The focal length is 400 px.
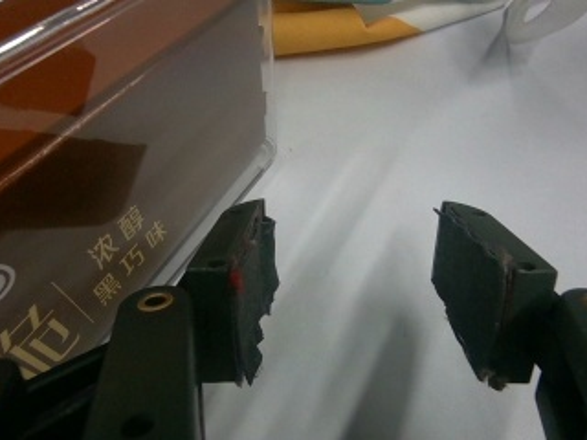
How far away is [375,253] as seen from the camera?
132 mm

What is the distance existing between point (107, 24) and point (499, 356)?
0.094 meters

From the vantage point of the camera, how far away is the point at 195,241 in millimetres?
120

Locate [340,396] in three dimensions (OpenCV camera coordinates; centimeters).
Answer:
(1.3, 4.8, 10.6)

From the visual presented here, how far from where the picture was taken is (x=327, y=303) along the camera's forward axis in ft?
0.399

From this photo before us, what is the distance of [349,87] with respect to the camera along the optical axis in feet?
0.594

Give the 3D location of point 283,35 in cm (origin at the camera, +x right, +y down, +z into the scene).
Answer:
(-0.4, -8.2, 17.8)

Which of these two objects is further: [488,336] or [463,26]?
[463,26]

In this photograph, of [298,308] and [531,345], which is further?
[298,308]

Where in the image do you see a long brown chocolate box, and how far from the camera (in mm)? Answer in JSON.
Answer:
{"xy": [65, 184], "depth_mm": 79}

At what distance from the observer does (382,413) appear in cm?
10.4

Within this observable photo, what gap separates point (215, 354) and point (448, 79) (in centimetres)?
16.9

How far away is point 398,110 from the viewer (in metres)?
0.172

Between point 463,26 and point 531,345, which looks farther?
point 463,26

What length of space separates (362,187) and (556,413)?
9.8cm

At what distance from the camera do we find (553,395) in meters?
0.064

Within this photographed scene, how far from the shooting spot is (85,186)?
0.084 metres

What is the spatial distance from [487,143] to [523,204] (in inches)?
1.26
